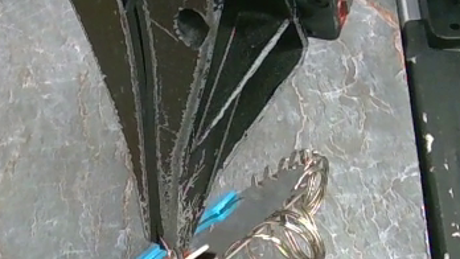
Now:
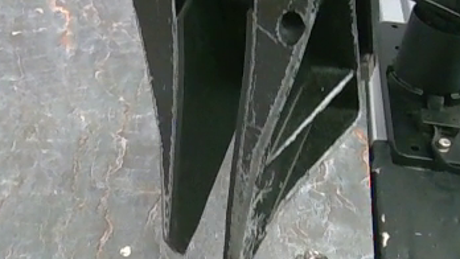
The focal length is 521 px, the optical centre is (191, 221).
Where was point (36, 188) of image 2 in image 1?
[45, 142]
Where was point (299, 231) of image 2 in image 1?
[334, 148]
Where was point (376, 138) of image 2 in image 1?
[408, 18]
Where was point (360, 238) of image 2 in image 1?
[401, 145]
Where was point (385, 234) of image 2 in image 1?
[428, 136]
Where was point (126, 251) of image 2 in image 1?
hidden
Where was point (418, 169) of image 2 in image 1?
out of view
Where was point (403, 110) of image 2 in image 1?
out of view
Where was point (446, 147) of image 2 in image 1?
out of view
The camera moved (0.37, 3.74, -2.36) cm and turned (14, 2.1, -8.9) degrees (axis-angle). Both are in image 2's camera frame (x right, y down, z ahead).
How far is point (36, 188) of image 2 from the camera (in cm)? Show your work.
Same point in image 1: (45, 142)
Lens distortion: small
With the camera's turn undone = (45, 142) rotated by (-14, -2.1, 8.9) degrees = (30, 246)
Disparity in y = 246 − 188 = 58 px
Pixels from centre = 246 − 221 = 25 px
Depth = (focal length × move down − pixels from centre × move ahead) ÷ disparity = (521 × 3.74 − 25 × (-2.36)) ÷ 58 = (1948.54 − (-59)) ÷ 58 = 2007.54 ÷ 58 = 34.6 cm
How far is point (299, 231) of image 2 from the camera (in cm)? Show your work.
Same point in image 1: (334, 148)
Lens distortion: small
With the camera's turn undone = (334, 148) rotated by (-14, -2.1, 8.9) degrees = (313, 297)
Disparity in y = 297 − 231 = 66 px
Pixels from centre = 297 − 221 = 76 px
Depth = (focal length × move down − pixels from centre × move ahead) ÷ disparity = (521 × 3.74 − 76 × (-2.36)) ÷ 66 = (1948.54 − (-179.36)) ÷ 66 = 2127.9 ÷ 66 = 32.2 cm
